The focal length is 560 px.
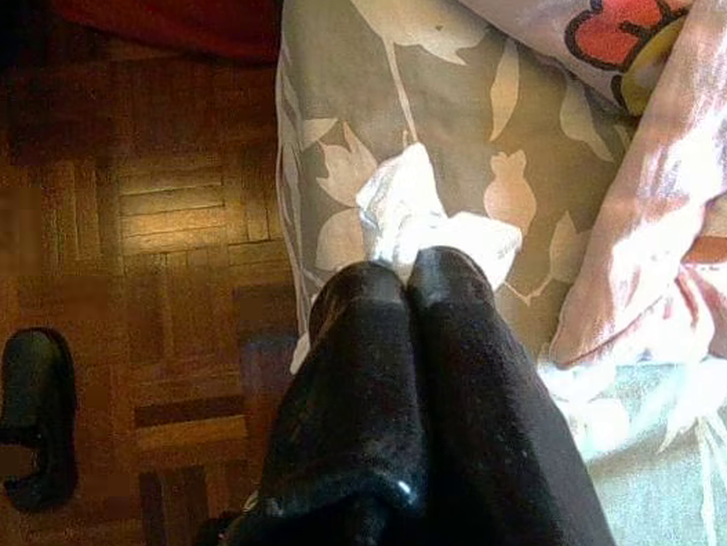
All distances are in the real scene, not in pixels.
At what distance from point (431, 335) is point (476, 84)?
0.200 metres

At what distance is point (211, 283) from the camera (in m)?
0.681

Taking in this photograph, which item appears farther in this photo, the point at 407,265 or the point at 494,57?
the point at 494,57

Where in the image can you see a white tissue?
(407,206)

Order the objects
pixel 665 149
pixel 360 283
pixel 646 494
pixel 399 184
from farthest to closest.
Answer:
pixel 646 494
pixel 665 149
pixel 399 184
pixel 360 283

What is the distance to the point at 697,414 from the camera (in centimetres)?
24.2

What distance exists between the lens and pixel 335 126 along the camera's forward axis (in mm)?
252

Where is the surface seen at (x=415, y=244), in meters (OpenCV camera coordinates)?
(0.009, -0.005, 0.097)

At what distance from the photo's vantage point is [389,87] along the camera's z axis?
24.2 centimetres

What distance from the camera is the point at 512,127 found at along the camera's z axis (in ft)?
0.794

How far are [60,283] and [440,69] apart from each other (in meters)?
0.587

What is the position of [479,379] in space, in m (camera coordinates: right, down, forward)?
(0.013, 0.012, 0.061)

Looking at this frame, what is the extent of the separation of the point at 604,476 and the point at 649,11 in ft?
0.617

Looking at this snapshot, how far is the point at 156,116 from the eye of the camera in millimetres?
679

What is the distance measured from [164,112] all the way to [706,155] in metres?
0.626

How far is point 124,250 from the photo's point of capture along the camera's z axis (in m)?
0.669

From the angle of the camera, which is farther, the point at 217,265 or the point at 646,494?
the point at 217,265

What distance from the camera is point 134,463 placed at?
66.6 centimetres
